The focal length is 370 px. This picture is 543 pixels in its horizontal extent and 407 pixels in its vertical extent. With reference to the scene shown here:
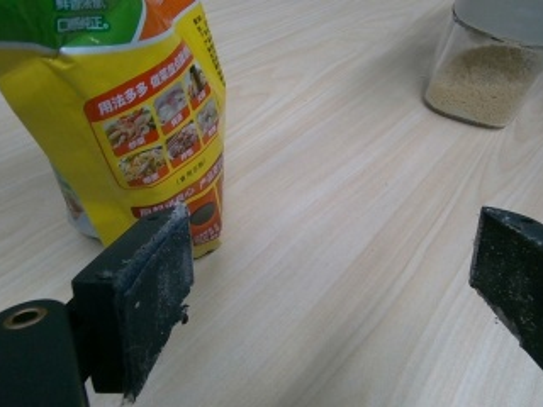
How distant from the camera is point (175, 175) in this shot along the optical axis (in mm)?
138

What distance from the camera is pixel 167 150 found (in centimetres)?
13.0

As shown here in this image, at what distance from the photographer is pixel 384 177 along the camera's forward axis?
0.749ft

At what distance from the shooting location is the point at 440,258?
0.191 meters

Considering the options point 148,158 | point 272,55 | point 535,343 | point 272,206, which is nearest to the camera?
point 535,343

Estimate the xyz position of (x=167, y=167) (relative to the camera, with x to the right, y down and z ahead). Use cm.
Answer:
(-3.7, -1.3, 13.4)

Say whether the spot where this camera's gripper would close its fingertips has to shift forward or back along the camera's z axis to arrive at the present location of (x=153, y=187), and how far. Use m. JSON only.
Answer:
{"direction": "forward", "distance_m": 0.023}

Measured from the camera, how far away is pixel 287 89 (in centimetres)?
28.5

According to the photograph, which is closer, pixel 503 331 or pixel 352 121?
pixel 503 331

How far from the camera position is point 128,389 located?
7.0 cm

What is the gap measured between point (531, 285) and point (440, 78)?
235 millimetres

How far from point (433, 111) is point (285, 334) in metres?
0.213

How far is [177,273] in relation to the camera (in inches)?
3.57

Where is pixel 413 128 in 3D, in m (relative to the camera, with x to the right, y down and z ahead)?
(0.105, -0.056, 0.263)

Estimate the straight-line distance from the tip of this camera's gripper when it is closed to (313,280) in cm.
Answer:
7.5

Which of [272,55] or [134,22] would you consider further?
[272,55]

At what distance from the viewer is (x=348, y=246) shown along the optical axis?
19.3 cm

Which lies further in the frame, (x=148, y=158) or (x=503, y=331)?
(x=503, y=331)

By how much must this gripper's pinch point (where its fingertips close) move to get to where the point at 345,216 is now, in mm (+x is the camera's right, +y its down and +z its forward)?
(23, 1, 95)

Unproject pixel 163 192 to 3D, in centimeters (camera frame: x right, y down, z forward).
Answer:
(-3.9, -0.4, 13.8)

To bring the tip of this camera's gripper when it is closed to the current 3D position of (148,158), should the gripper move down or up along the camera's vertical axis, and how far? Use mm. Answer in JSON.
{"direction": "up", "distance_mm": 22}

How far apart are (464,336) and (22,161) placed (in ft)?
0.830

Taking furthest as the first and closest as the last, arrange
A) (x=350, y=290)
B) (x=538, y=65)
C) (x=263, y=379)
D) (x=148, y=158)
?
(x=538, y=65)
(x=350, y=290)
(x=263, y=379)
(x=148, y=158)

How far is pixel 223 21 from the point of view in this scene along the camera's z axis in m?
0.354

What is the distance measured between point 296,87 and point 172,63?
0.182 m

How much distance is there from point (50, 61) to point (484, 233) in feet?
0.377

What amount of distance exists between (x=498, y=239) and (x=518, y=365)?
0.373 feet
